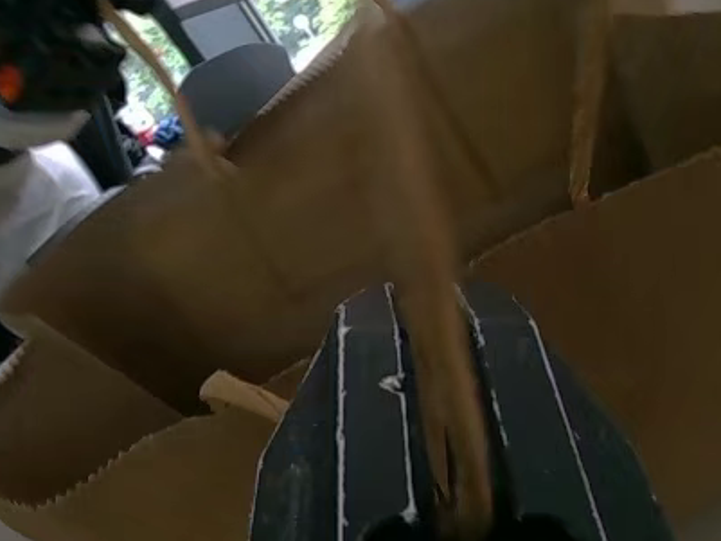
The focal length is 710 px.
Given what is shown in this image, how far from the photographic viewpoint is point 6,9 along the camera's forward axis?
0.667 ft

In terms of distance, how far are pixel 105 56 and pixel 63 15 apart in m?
0.022

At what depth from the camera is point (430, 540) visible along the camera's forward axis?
60 mm

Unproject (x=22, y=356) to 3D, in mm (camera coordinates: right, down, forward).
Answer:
(-103, 26, 214)

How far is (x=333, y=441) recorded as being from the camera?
63 mm

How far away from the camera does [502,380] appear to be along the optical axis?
69 mm

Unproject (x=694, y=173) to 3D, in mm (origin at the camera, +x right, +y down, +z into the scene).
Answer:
(55, -16, 116)

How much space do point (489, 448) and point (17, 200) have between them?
0.929 feet

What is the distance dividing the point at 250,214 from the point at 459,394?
0.193 m

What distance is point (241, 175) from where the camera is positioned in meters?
0.243

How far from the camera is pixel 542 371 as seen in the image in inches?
2.78

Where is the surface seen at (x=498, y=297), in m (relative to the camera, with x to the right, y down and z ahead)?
(0.016, 0.003, 0.081)

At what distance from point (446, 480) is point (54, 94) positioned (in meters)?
0.216

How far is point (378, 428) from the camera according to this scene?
0.064 metres

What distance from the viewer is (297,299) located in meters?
0.275

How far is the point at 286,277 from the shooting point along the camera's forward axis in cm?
27.0
